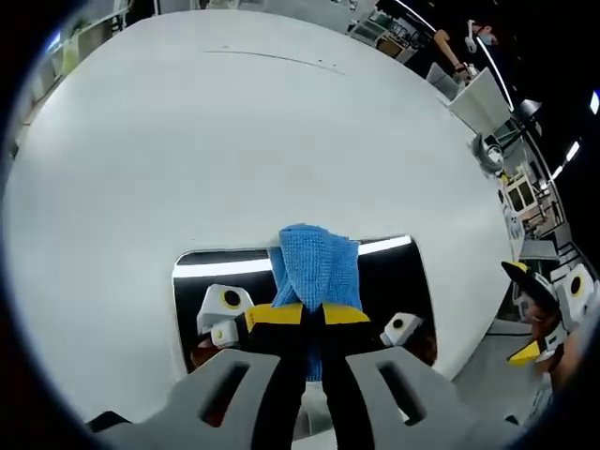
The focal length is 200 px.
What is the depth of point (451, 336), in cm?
18.0
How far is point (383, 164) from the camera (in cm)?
24.3
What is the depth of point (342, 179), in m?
0.203
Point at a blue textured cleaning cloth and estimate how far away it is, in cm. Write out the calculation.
Location: (315, 262)
Edge pixels: (313, 226), (316, 309)
Apparent size = √((316 − 313)² + (309 − 226)²) = 83 px
True size ≈ 5.5 cm
Depth = focal length × true size ÷ apparent size = 200 × 5.5 ÷ 83 = 13.3 cm
